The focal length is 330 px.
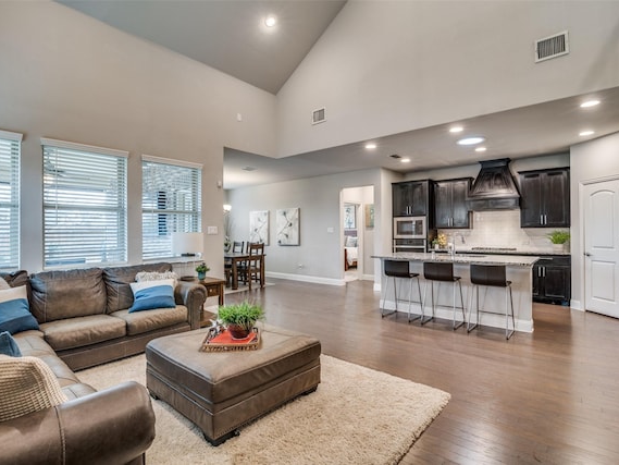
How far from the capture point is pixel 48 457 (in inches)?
43.1

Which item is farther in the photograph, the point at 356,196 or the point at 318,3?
the point at 356,196

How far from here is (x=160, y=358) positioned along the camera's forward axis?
243 centimetres

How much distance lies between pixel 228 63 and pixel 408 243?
522 cm

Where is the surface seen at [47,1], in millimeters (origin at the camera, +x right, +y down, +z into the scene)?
(-3120, -2744, 3945)

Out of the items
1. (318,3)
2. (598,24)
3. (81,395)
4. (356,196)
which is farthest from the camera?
(356,196)

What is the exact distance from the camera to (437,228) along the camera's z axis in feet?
24.9

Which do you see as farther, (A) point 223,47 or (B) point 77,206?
(A) point 223,47

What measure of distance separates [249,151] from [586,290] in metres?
6.22

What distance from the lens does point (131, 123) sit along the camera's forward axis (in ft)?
15.4

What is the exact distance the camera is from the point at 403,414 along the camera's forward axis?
7.81 feet

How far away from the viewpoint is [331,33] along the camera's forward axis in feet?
18.9

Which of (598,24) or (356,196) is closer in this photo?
(598,24)

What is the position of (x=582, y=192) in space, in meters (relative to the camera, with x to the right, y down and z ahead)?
(4.50, -0.66, 5.46)

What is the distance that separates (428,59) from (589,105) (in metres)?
1.99

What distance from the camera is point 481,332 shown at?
430 cm

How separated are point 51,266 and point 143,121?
228 centimetres

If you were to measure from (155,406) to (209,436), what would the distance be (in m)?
0.72

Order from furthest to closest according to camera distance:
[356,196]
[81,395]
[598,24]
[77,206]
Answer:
[356,196]
[77,206]
[598,24]
[81,395]

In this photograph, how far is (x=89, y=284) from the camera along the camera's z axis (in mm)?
3665

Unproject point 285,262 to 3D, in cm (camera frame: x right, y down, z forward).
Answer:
(-68, 86, 941)

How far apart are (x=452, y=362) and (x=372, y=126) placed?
3.53 m

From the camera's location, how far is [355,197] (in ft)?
31.4
